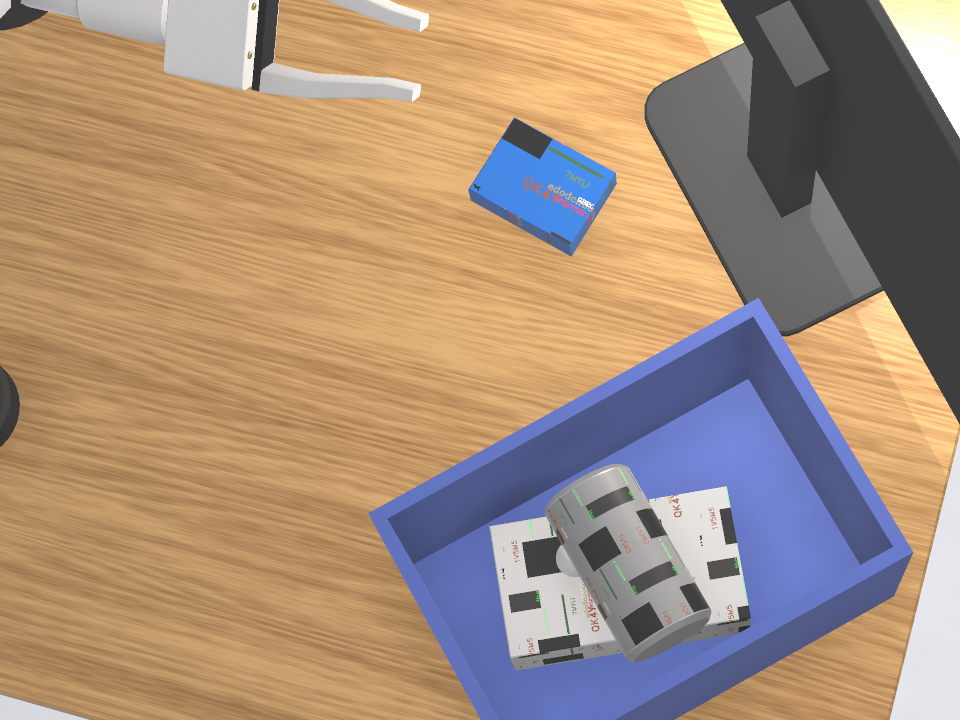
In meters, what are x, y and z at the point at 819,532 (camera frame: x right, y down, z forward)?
(0.245, 0.125, 1.861)

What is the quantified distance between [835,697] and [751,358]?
24.8 centimetres

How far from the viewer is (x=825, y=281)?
1.902 m

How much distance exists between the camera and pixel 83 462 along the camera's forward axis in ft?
6.305

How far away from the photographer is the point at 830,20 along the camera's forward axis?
5.250 feet

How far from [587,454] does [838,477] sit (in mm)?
195

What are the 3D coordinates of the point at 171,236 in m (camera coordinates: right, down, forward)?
(-0.235, -0.094, 1.962)

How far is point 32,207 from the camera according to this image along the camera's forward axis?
197.7 cm

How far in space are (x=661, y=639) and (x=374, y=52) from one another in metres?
0.544

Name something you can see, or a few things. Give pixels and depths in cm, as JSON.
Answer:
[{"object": "can", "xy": [627, 562], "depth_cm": 171.9}]

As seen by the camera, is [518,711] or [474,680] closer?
[474,680]

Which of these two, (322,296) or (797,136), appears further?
(322,296)

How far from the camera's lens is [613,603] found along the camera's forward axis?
1.722 metres

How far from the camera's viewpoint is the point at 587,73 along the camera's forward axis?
1970 millimetres

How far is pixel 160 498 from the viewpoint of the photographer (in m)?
1.910

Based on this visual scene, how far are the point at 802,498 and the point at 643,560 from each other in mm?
197

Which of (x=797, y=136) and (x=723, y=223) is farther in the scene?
(x=723, y=223)

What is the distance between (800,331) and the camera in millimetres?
1900
